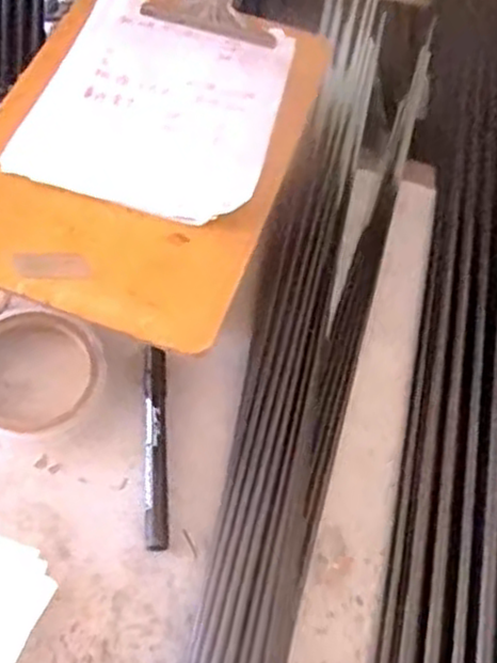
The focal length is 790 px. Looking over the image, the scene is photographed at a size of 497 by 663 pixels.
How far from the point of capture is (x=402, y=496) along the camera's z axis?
0.527m

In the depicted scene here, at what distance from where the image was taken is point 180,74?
0.532m

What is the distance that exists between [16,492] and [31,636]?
89mm

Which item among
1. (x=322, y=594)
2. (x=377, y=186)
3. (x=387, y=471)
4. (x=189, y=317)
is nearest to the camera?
(x=189, y=317)

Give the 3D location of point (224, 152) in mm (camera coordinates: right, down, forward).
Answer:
(-16, -115, 503)

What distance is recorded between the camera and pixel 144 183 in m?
0.485

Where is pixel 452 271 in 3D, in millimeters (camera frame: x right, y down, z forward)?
(151, -45, 610)

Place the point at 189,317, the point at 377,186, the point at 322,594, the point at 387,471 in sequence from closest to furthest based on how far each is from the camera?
the point at 189,317 → the point at 322,594 → the point at 387,471 → the point at 377,186

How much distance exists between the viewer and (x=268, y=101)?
53.8 centimetres

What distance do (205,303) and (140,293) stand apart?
3.8 cm

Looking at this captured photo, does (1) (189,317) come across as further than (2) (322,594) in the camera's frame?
No

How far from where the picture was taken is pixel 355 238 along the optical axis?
0.621 meters

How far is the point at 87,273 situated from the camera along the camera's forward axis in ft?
1.456

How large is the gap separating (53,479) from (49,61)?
0.928 feet

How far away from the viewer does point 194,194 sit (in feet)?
1.587

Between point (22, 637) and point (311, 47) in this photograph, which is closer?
point (22, 637)

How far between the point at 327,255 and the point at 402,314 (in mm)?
70

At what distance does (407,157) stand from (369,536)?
318 mm

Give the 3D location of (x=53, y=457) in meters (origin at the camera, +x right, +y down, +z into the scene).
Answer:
(-0.127, 0.082, 0.505)

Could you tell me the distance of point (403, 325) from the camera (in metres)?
0.587

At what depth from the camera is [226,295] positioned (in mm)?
451

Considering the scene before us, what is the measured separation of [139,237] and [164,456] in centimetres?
14.4
